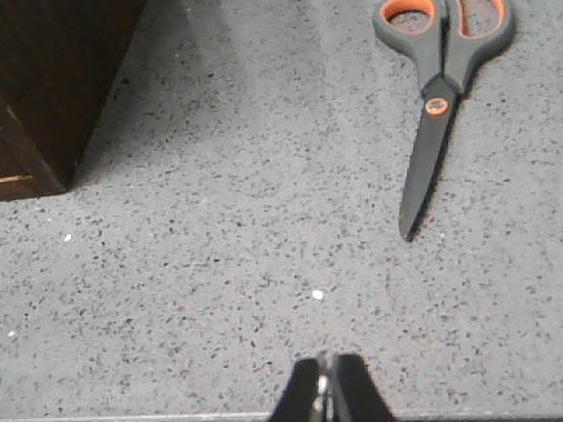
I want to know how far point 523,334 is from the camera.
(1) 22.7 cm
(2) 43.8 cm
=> 1
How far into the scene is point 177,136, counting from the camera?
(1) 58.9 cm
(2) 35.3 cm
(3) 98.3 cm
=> 2
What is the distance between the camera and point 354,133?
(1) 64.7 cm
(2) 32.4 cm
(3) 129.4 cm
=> 2
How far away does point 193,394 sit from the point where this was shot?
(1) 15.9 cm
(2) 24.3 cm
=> 2
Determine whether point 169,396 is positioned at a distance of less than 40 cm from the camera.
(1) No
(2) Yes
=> 2
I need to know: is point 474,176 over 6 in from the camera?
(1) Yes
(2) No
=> 1
